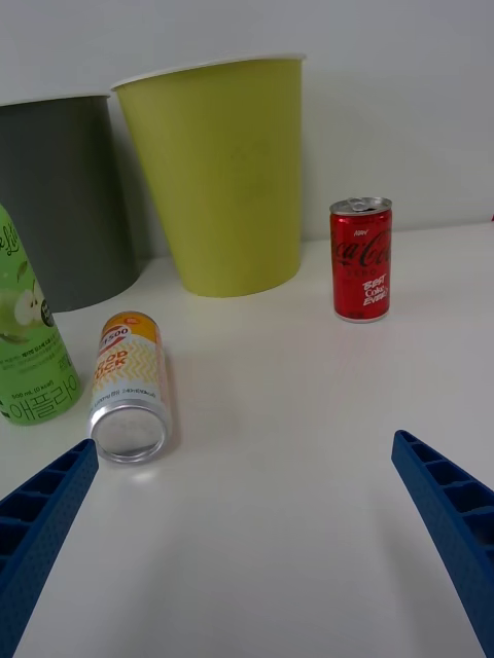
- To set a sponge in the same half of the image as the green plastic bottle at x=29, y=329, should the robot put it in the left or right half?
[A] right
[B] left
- [B]
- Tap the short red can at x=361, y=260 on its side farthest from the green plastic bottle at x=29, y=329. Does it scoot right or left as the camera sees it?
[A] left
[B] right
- [A]
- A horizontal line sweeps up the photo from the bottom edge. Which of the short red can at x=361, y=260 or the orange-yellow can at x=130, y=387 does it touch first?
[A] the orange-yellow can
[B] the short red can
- [A]
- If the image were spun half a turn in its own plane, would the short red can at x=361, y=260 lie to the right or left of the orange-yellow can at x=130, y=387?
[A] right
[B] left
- [B]
